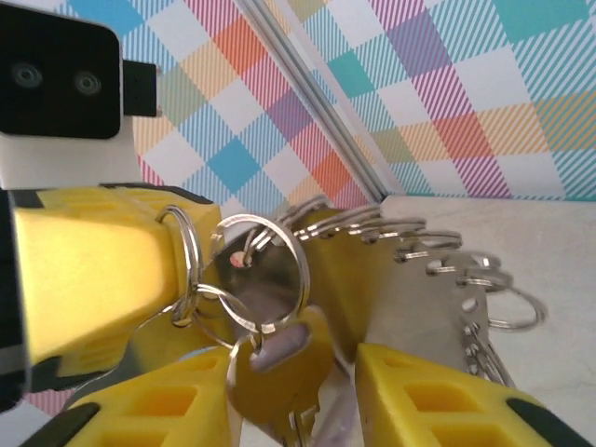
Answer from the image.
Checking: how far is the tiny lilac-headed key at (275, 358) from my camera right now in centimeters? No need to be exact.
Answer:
The depth at the tiny lilac-headed key at (275, 358) is 8 cm.
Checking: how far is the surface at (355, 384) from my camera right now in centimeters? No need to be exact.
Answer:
The depth at the surface at (355, 384) is 9 cm.
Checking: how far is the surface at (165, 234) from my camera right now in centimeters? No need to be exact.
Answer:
The depth at the surface at (165, 234) is 7 cm.
